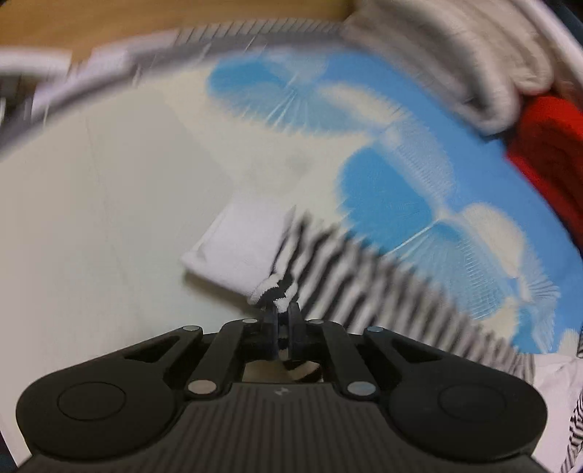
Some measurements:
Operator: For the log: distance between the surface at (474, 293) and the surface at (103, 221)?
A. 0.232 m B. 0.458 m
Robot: B.
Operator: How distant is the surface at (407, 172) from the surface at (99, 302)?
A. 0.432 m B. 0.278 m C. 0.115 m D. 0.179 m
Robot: A.
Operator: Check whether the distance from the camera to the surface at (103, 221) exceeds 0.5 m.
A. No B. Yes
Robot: A.
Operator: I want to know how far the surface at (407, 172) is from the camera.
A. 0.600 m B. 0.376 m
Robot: B.
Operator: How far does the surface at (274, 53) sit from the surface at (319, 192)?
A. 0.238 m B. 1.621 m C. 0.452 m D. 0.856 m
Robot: C.
